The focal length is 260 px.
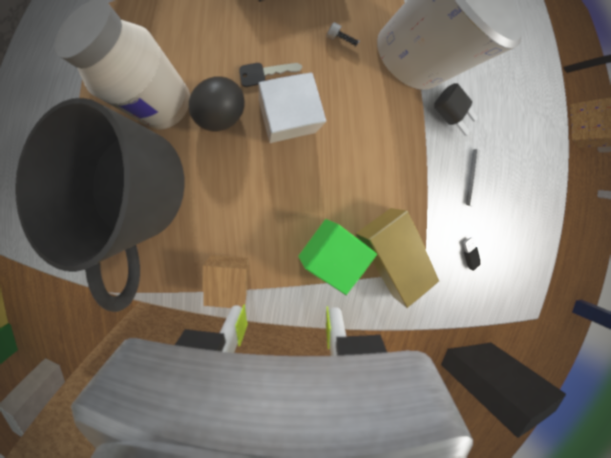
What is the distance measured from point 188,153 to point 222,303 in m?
0.12

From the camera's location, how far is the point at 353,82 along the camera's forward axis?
19.2 cm

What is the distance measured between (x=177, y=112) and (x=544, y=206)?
0.44 metres

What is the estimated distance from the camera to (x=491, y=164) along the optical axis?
0.748ft

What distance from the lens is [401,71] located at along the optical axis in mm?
180

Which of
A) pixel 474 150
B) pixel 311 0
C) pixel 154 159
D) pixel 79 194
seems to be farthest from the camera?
pixel 474 150

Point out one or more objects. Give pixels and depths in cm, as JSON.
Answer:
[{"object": "box", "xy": [400, 256], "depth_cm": 18.9}, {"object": "ball", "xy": [216, 103], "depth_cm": 14.3}, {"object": "bottle", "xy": [122, 65], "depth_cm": 8.2}, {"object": "key", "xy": [261, 72], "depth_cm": 17.6}, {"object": "block", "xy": [224, 281], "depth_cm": 16.9}, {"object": "mug", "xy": [90, 192], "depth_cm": 16.1}]

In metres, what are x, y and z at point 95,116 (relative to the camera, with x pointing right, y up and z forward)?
(-0.125, 0.067, 0.111)

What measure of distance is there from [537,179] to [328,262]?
31.3cm

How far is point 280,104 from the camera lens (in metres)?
0.15

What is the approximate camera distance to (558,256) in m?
1.42

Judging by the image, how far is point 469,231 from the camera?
0.23 m

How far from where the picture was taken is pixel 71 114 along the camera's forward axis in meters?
0.09

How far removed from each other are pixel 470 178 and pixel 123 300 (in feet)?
1.01

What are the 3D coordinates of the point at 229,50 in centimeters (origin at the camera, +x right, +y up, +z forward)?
(-6.2, 14.5, 17.2)

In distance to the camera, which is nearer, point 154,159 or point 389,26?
point 154,159

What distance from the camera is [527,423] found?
0.60 m

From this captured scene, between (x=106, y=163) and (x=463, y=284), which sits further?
(x=463, y=284)
